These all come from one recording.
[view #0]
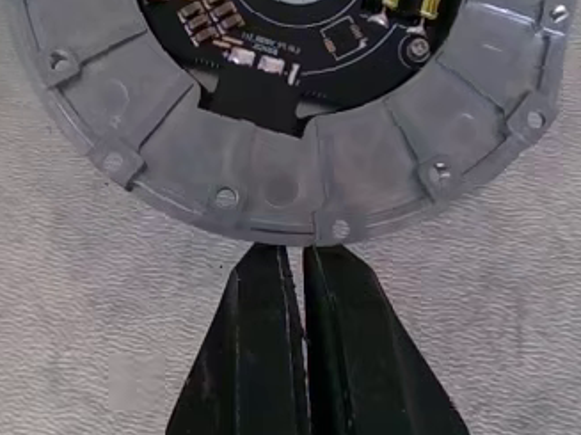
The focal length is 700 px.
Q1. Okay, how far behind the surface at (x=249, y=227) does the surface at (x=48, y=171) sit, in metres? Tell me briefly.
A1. About 0.05 meters further away.

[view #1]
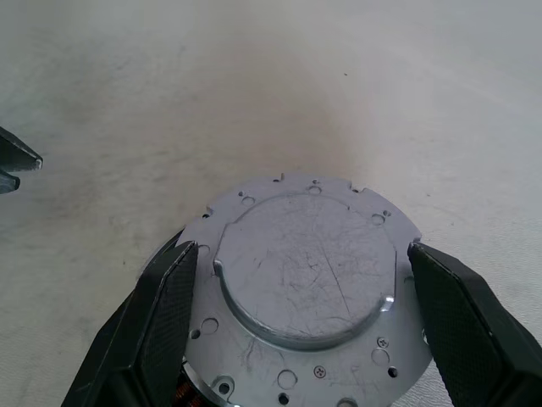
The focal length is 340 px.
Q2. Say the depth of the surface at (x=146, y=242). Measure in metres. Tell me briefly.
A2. Around 0.15 meters.

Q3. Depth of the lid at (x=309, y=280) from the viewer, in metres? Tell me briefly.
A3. Around 0.09 meters.

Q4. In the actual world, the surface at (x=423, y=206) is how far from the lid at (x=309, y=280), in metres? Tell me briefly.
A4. Somewhere around 0.09 meters.

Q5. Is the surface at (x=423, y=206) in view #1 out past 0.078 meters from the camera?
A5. Yes

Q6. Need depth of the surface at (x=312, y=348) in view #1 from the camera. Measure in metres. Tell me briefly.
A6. About 0.08 meters from the camera.

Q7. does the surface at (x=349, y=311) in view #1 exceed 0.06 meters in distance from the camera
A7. Yes

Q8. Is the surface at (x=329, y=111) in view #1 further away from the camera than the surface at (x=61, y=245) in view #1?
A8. Yes

